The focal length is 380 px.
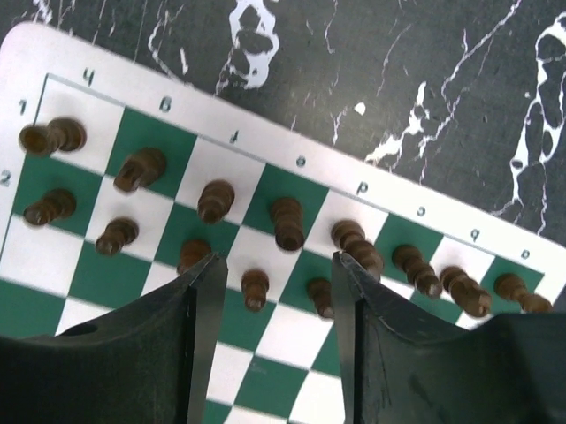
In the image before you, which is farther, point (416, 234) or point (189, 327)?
point (416, 234)

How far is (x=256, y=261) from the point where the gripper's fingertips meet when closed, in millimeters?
68

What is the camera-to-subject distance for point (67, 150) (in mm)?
187

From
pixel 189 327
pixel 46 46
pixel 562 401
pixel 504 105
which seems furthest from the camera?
pixel 504 105

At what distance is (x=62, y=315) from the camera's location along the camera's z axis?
0.218 metres

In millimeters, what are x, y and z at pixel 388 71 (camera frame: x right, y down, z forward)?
(54, -72, 194)

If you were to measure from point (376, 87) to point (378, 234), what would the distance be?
80 mm

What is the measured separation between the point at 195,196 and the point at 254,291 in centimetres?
5.9

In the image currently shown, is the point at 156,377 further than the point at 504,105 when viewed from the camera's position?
No

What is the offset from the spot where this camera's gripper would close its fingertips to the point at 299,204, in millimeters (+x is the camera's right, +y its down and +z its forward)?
(11, -23, 56)

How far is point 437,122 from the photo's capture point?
0.202 metres

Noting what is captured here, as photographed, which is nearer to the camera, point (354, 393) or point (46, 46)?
point (354, 393)

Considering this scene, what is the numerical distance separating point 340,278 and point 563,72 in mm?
181

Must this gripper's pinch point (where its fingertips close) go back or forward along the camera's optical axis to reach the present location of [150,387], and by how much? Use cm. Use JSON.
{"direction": "back", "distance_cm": 7.7}

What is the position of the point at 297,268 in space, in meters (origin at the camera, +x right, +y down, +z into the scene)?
(0.008, 0.033, 0.219)

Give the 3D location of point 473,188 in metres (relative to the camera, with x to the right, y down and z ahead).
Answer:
(0.108, -0.013, 0.214)

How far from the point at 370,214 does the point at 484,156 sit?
0.234ft

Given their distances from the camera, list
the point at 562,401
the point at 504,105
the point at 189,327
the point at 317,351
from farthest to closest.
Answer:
the point at 317,351 → the point at 504,105 → the point at 189,327 → the point at 562,401

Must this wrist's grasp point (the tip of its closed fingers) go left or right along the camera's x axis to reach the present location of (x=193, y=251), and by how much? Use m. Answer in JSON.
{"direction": "left", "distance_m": 0.044}

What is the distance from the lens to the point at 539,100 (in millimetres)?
202

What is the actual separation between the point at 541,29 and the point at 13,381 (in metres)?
0.249

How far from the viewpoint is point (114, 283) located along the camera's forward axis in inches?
8.43

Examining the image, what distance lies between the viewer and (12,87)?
185 millimetres

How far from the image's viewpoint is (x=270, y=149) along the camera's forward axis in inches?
7.87

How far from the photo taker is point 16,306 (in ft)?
0.703

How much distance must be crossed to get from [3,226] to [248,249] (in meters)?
0.127

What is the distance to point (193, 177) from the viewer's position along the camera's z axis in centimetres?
20.1
